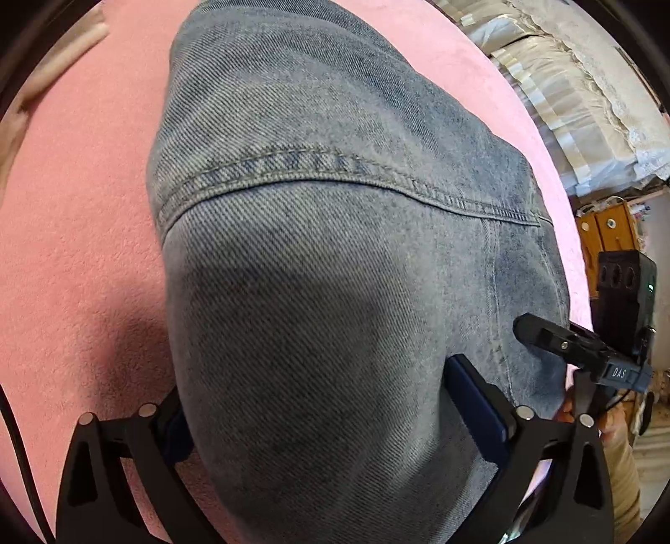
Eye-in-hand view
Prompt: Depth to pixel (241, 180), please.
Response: The camera is 5.6 cm from pixel (241, 180).

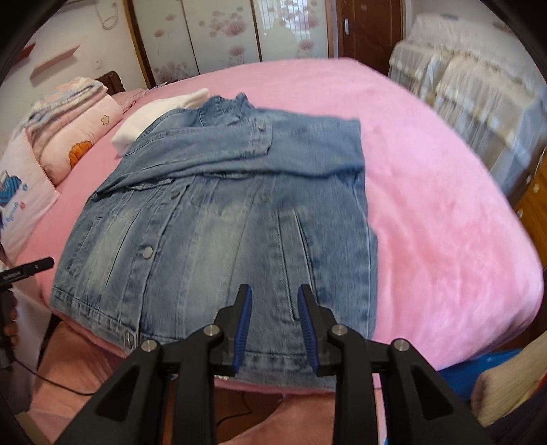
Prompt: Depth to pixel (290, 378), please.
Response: The camera is 15.7 cm from pixel (290, 378).

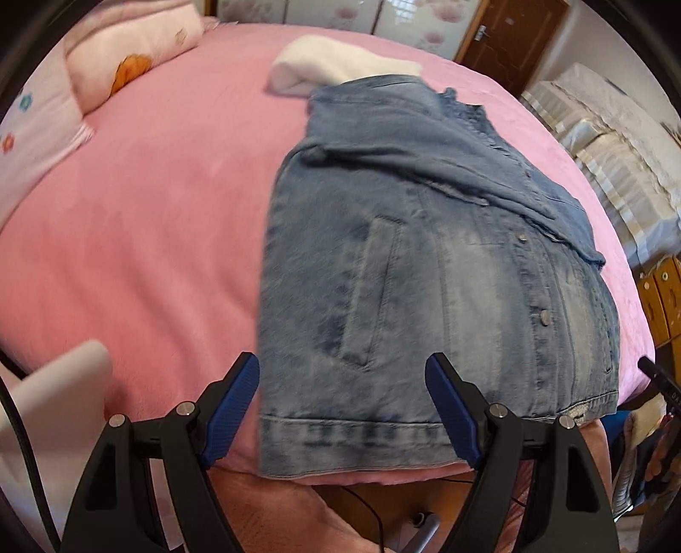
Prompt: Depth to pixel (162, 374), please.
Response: The camera is 13.0 cm from pixel (162, 374).

